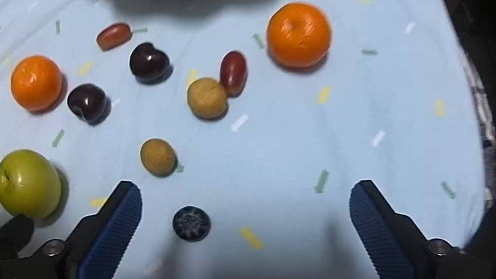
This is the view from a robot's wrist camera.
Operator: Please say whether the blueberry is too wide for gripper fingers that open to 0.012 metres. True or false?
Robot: true
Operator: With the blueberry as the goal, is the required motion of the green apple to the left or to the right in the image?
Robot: right
